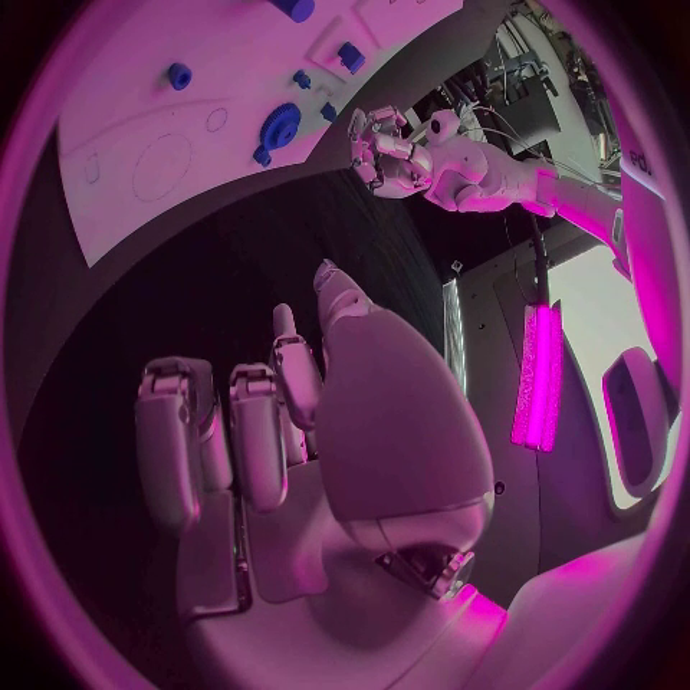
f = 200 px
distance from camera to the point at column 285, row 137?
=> ~7.9 in.
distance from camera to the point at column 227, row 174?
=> ~7.8 in.
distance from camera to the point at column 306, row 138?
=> ~10.8 in.
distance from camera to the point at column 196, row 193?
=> ~6.8 in.
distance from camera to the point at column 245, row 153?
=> ~7.5 in.
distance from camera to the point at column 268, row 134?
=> ~7.1 in.
